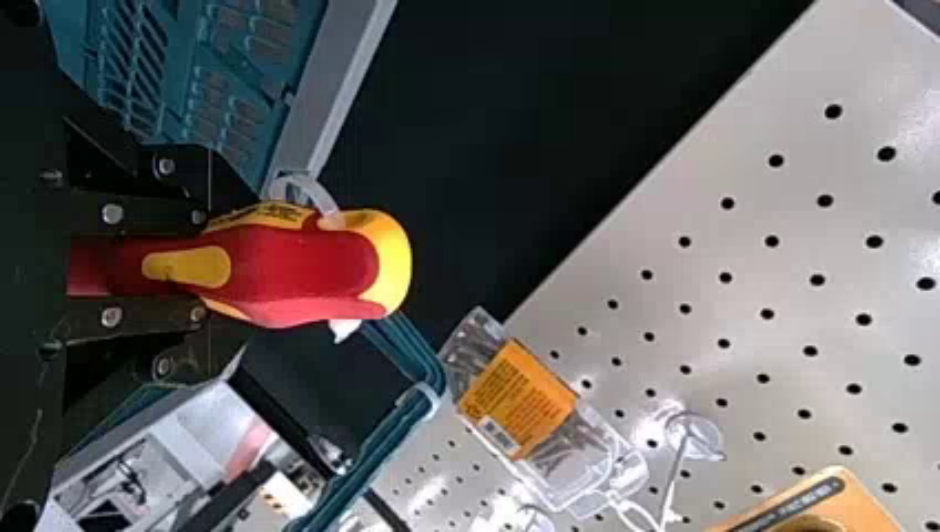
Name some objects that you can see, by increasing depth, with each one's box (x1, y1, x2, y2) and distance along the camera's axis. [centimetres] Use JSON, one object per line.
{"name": "teal plastic basket", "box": [284, 313, 446, 532], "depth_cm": 22.6}
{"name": "clear plastic package", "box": [439, 308, 650, 519], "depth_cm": 23.1}
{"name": "white perforated pegboard", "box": [377, 0, 940, 532], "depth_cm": 24.9}
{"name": "white pegboard hook", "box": [665, 412, 727, 461], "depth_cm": 29.9}

